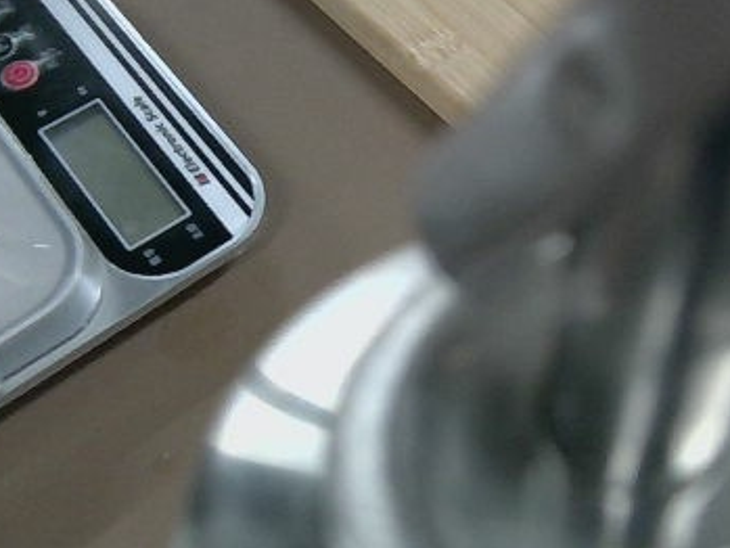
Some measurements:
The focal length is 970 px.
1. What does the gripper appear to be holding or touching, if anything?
Unclear; a blurry shiny metal object is close to it
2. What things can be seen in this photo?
An electronic scale, a wooden board, a blurry shiny metal object and a dark grey part
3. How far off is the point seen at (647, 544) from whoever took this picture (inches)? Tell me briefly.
3.9 inches.
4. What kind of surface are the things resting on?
They are on a plain brown surface, like a tabletop.
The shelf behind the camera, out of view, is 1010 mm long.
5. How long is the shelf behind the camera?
1010 mm
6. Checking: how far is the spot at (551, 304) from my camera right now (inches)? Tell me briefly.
Roughly 4.4 inches from the viewpoint.
